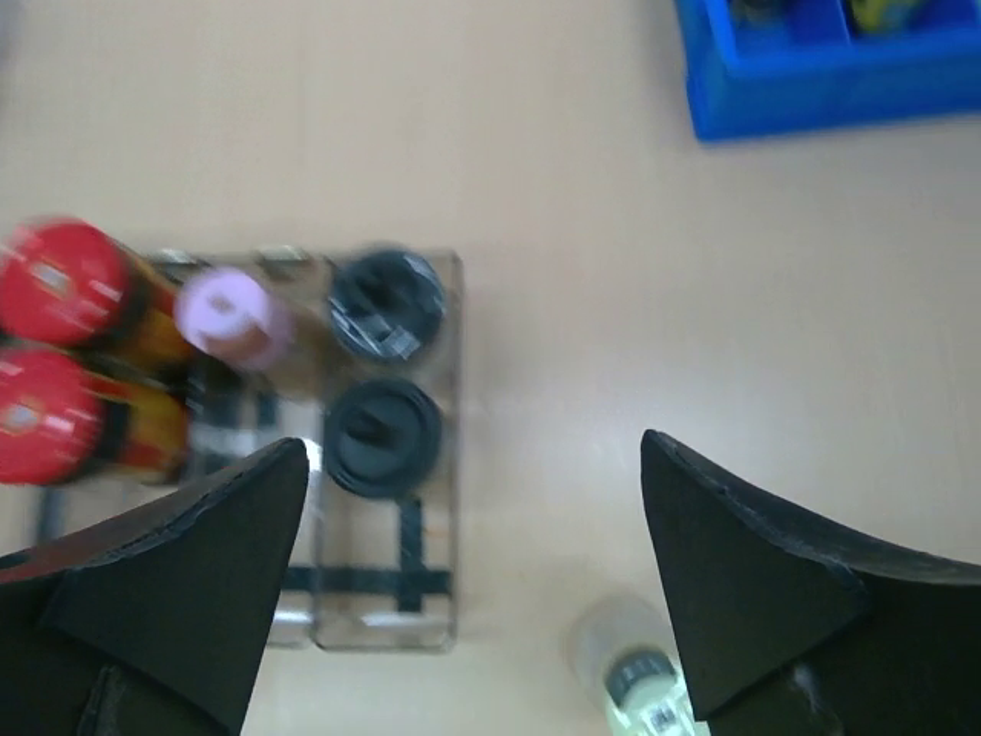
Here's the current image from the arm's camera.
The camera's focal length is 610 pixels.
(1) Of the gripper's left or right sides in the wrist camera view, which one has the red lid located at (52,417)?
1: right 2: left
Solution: 2
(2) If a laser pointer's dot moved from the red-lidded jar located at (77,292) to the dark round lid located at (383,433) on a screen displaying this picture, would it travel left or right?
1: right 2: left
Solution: 1
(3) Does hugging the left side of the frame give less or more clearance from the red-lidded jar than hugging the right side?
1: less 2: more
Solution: 1
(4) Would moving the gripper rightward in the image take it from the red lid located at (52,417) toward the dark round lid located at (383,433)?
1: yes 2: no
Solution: 1
